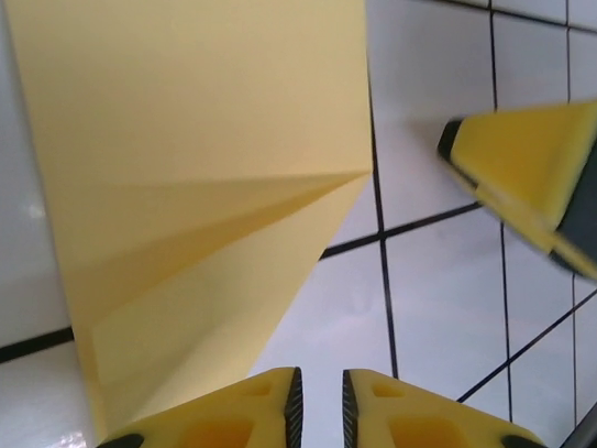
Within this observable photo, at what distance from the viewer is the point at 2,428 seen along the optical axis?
0.346ft

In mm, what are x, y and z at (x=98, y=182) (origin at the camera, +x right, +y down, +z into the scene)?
(-52, -11, 116)

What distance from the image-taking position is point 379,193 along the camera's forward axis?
180 mm

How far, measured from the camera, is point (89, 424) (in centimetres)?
11.7

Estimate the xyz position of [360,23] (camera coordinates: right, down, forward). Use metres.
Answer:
(0.024, -0.078, 0.169)

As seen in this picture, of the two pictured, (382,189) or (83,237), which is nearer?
(83,237)

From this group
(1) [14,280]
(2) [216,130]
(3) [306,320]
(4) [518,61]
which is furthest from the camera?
(4) [518,61]

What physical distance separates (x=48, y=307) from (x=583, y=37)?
0.36m

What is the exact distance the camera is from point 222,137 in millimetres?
137

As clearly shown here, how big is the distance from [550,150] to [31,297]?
138mm

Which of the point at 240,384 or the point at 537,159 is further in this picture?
the point at 537,159

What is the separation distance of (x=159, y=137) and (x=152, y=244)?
0.100ft

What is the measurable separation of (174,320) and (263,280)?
0.106 ft

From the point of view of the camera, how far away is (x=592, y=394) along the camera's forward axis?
0.35m

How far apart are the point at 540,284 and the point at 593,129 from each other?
7.90 inches

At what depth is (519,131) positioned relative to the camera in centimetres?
12.0

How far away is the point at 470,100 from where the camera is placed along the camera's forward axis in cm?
21.7

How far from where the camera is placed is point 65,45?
0.11m

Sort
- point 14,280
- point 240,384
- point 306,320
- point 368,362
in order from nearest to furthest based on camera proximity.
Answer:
point 240,384 → point 14,280 → point 306,320 → point 368,362

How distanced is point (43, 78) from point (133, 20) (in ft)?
0.09

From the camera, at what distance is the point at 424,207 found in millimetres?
199

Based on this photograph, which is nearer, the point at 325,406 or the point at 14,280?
the point at 14,280

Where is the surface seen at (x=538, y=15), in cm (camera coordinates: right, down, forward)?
(14.6, -12.7, 25.8)
